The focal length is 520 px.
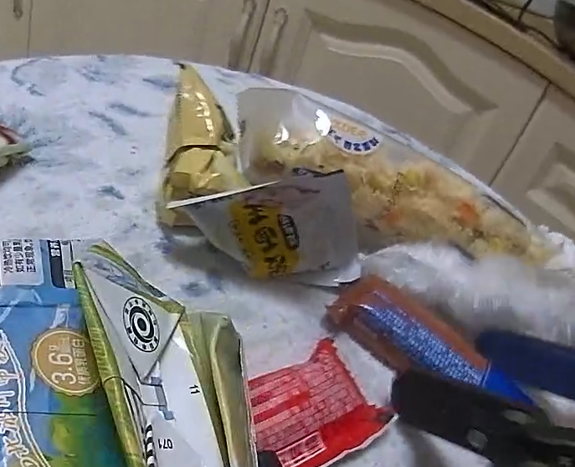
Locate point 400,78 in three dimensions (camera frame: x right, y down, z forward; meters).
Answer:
(0.161, -0.209, 0.691)

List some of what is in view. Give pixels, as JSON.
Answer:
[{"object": "yellow wrapper", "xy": [197, 137]}]

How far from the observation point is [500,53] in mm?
627

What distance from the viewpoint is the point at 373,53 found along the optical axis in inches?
26.83

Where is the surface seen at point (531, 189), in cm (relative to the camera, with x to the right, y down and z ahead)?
(36.0, -7.3, 71.3)

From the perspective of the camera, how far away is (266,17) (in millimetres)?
693

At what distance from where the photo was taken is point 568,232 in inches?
28.51

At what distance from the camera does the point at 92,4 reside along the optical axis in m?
0.736

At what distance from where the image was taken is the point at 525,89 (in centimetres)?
64.2

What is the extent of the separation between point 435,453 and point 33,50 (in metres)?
0.886

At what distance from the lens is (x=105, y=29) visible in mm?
757

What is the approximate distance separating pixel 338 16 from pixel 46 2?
46.3 centimetres

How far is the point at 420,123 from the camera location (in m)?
0.718
